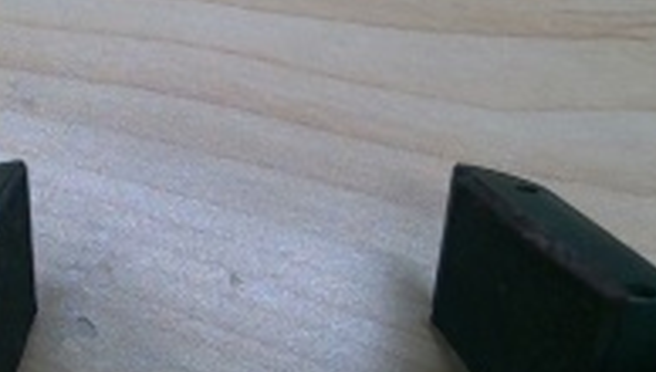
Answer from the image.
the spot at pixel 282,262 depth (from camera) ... 4 inches
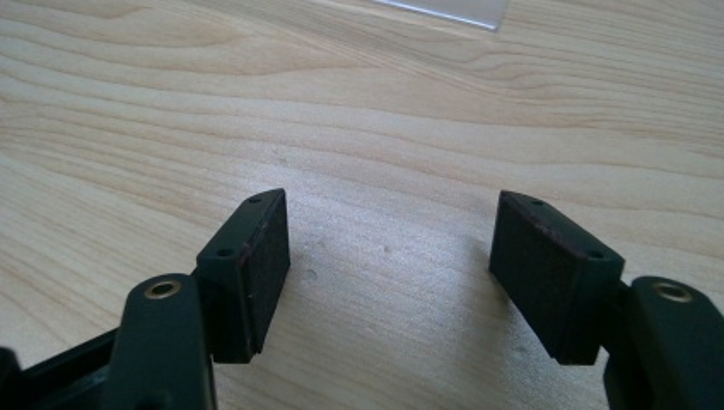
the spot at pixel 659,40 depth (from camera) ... 6 inches
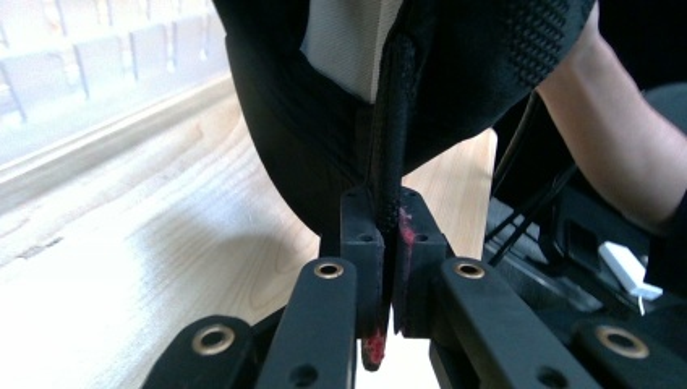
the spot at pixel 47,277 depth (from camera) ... 7 inches
